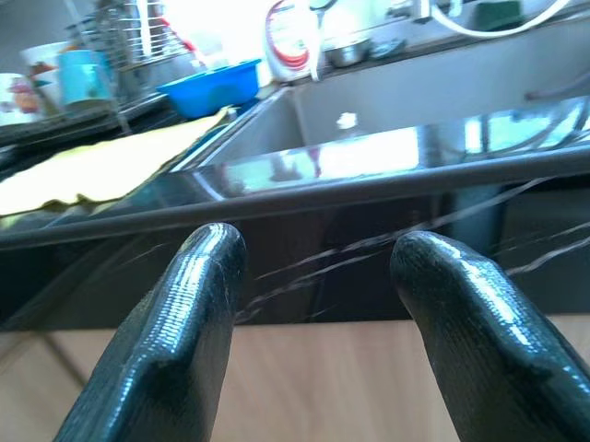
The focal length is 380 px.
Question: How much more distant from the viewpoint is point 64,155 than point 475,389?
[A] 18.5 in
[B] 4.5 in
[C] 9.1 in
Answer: [A] 18.5 in

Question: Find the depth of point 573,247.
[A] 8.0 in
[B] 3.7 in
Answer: [A] 8.0 in

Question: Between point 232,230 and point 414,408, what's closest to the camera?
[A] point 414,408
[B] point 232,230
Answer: [B] point 232,230

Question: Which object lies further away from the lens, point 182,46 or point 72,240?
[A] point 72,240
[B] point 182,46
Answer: [B] point 182,46

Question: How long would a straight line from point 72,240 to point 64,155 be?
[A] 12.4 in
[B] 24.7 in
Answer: [A] 12.4 in

